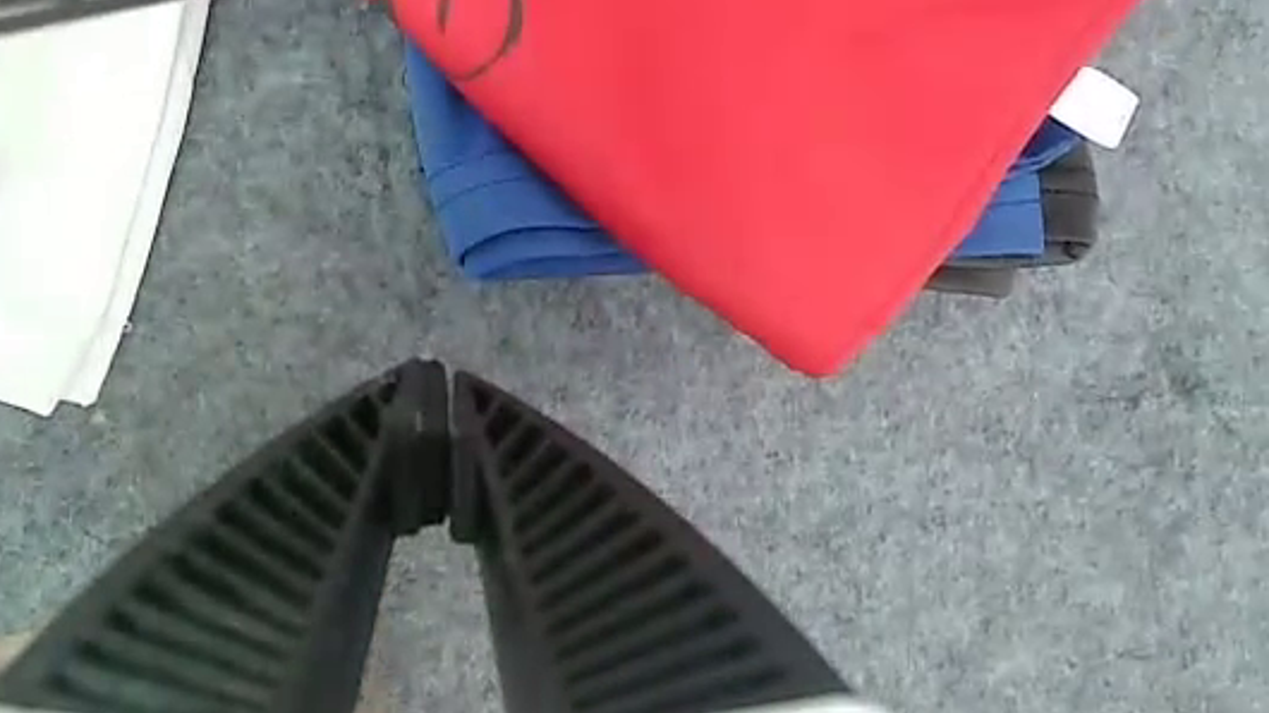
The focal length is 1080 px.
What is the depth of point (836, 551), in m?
0.27
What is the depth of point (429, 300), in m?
0.25
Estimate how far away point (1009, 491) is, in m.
0.28
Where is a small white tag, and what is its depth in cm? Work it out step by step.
Pixel: (1095, 106)
Edges: (1065, 86), (1127, 127)
Size in pixels = sqrt((1127 - 1065)**2 + (127 - 86)**2) = 74 px
Actual size ~ 1.6 cm
Distance = focal length * actual size / size in pixels = 1080 * 1.6 / 74 = 23.4 cm
